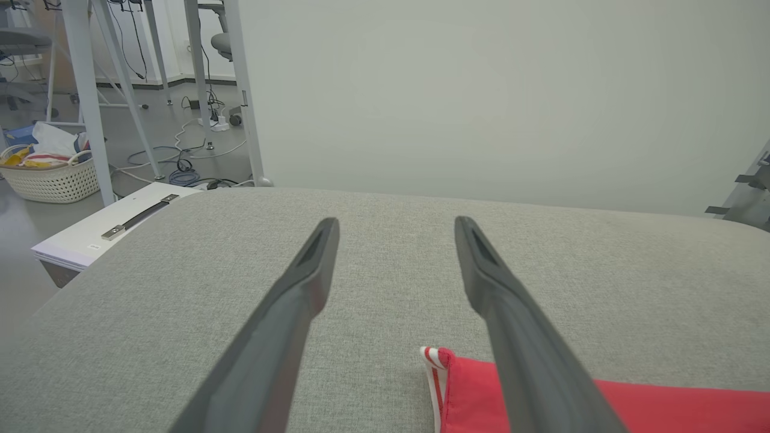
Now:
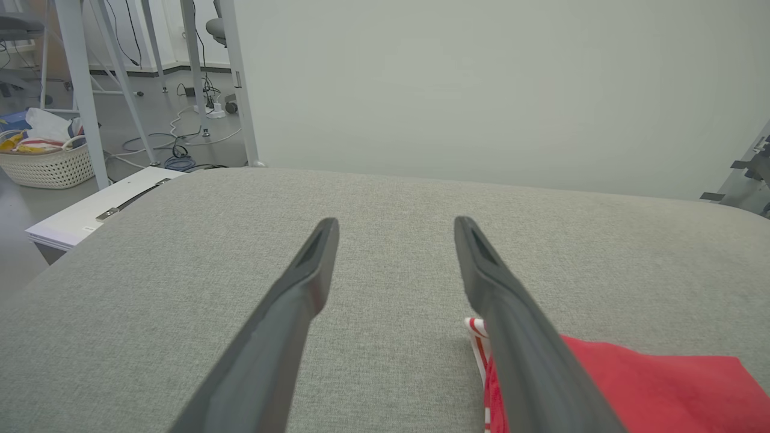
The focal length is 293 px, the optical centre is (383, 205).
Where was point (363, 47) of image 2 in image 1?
[368, 66]
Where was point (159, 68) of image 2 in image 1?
[163, 81]
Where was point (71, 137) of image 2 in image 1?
[77, 152]
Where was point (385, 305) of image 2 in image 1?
[395, 335]
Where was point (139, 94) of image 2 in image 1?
[144, 106]
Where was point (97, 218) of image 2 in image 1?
[103, 235]
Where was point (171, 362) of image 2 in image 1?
[183, 398]
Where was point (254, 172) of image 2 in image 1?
[261, 192]
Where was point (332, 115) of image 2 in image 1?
[337, 133]
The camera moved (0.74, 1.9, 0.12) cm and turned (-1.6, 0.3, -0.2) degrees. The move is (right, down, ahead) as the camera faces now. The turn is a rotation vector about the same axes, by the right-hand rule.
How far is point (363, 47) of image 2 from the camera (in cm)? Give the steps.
In image 1: (368, 66)
Lens distortion: small
With the camera's turn undone = (368, 66) rotated by (1.6, -0.3, 0.2) degrees = (367, 56)
Shift in y = 56 - 47 = 9 px, too small to triangulate
Estimated depth ≈ 57.7 cm
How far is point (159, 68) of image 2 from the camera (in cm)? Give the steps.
In image 1: (163, 81)
Lens distortion: small
With the camera's turn undone = (163, 81) rotated by (1.6, -0.3, 0.2) degrees = (158, 70)
Shift in y = 70 - 68 = 2 px, too small to triangulate
Estimated depth ≈ 232.5 cm
